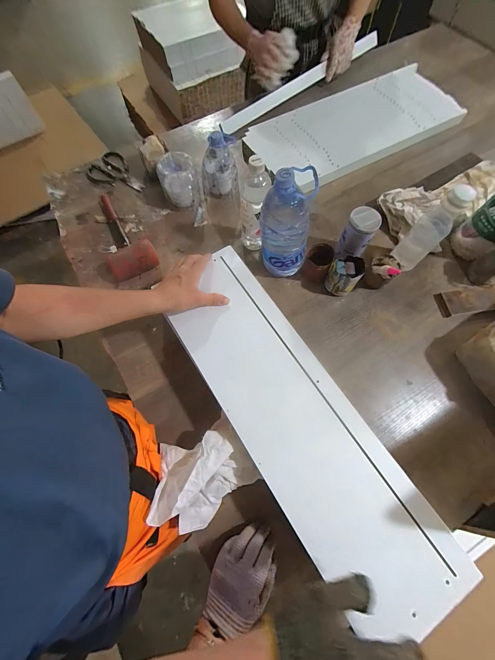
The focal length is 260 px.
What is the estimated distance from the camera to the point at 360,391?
0.56 m

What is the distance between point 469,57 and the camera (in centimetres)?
97.3

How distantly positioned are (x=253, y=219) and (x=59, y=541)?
0.58m

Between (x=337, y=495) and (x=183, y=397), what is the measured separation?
358mm

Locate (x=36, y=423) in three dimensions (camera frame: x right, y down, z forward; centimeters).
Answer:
(-20.3, 8.9, 25.3)

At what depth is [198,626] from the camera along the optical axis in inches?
15.87

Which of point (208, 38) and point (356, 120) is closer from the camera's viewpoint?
point (356, 120)

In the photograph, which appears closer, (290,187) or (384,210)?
(290,187)

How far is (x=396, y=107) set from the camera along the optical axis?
0.82 metres

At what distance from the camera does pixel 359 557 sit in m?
0.37

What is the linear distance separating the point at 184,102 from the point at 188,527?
2.08 meters

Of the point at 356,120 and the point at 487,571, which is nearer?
the point at 356,120

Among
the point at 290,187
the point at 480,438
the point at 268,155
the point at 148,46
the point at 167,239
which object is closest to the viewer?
the point at 290,187

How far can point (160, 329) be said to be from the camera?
1.990 ft

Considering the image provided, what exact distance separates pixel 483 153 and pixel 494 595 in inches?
81.30

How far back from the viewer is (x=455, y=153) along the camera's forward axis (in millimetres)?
816

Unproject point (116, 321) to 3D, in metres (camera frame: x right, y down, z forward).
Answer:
(-0.213, -0.014, 0.427)

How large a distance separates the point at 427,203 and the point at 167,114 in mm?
1832

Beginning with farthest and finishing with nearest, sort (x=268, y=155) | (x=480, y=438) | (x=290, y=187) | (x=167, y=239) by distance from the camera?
1. (x=268, y=155)
2. (x=167, y=239)
3. (x=480, y=438)
4. (x=290, y=187)

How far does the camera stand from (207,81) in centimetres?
150.3

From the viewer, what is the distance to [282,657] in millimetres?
275

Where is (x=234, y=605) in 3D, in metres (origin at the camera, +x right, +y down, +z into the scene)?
(-0.020, 0.422, 0.404)

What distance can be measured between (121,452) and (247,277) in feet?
1.23
